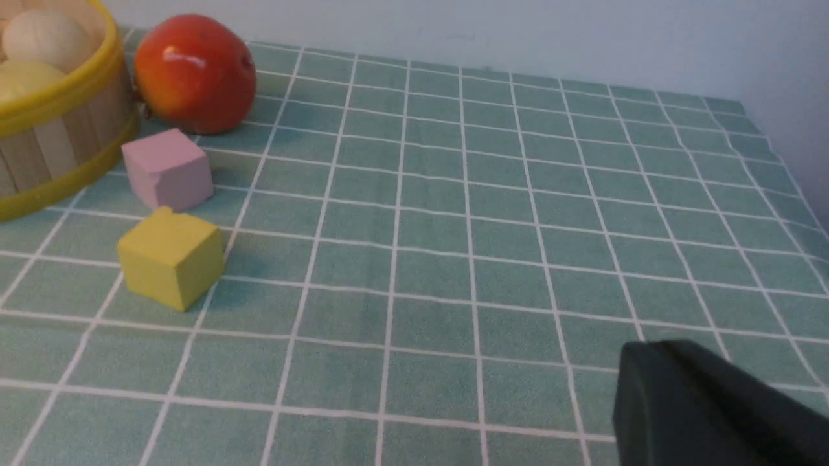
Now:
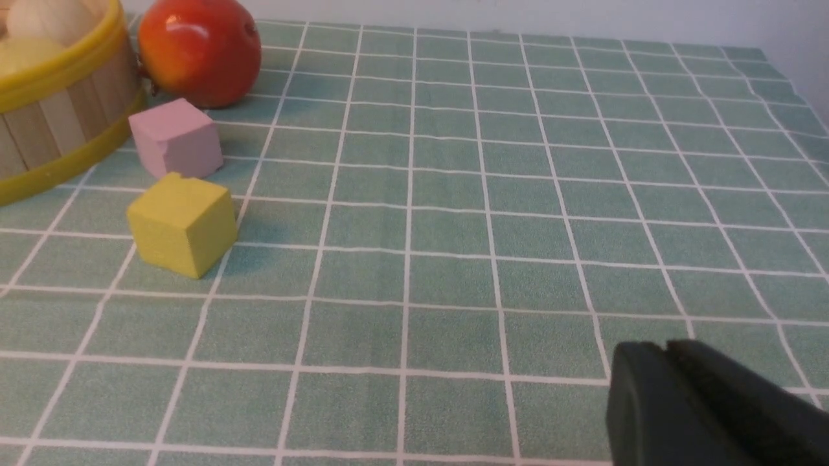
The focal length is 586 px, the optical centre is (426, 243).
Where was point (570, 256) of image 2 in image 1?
[548, 305]
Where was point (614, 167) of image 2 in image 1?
[594, 217]
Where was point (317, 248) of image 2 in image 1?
[303, 286]
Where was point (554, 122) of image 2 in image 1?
[538, 167]
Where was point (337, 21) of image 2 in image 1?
[332, 50]
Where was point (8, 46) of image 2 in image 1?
[5, 69]
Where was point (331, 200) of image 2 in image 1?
[319, 237]
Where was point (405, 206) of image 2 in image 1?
[391, 246]
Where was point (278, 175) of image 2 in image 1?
[267, 208]
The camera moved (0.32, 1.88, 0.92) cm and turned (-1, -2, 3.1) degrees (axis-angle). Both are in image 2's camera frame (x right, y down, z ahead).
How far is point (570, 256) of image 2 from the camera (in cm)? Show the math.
Same point in image 1: (548, 305)
Lens distortion: small
Corrected for the turn = (548, 305) rotated by (1, 2, -3.1) degrees = (572, 288)
Parallax in y = 288 - 256 = 32 px
Pixels from centre = 288 - 243 = 45 px
Depth = (focal length * move down - pixels from centre * move ahead) / parallax = (586 * 1.88 - 45 * 0.92) / 32 = (1101.68 - 41.4) / 32 = 1060.28 / 32 = 33.1 cm
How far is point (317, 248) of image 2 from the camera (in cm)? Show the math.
Same point in image 1: (303, 286)
Lens distortion: small
Corrected for the turn = (303, 286) rotated by (1, 2, -3.1) degrees = (327, 281)
Parallax in y = 281 - 248 = 33 px
Pixels from centre = 281 - 243 = 38 px
Depth = (focal length * move down - pixels from centre * move ahead) / parallax = (586 * 1.88 - 38 * 0.92) / 33 = (1101.68 - 34.96) / 33 = 1066.72 / 33 = 32.3 cm
